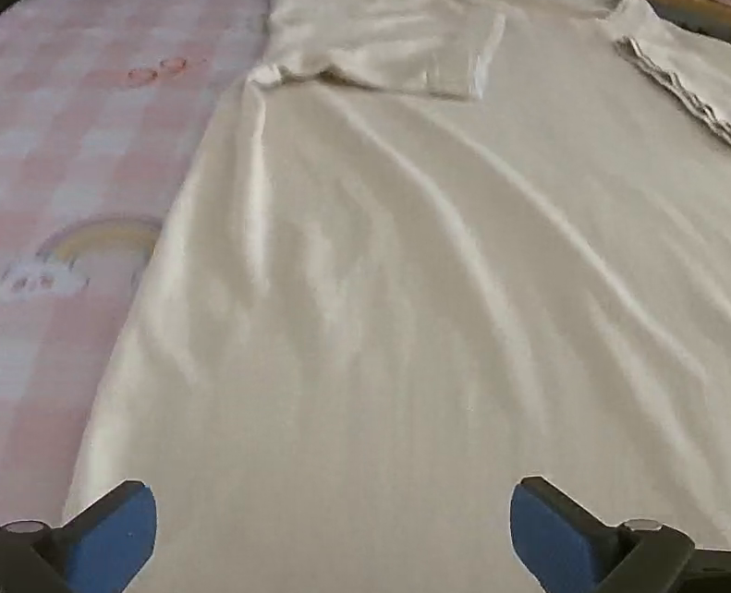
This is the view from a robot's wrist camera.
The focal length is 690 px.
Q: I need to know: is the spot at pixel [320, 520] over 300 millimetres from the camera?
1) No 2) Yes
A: 1) No
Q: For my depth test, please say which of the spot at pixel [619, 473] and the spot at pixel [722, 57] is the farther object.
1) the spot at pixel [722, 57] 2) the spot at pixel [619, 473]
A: 1) the spot at pixel [722, 57]
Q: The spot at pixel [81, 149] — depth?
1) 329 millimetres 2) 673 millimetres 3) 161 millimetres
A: 1) 329 millimetres
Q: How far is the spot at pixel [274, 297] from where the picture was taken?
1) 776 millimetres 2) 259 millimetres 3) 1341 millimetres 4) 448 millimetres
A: 2) 259 millimetres
